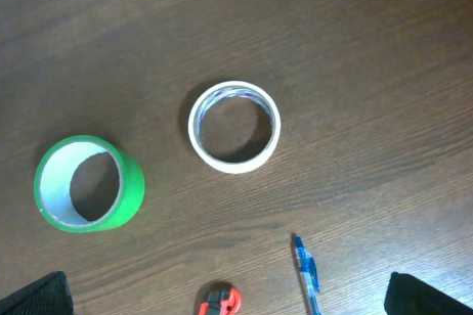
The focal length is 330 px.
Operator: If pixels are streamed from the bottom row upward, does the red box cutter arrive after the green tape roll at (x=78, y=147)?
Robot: no
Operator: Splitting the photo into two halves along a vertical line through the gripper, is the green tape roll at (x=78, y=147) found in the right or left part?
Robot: left
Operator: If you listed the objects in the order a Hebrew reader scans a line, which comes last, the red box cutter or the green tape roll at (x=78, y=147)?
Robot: the green tape roll
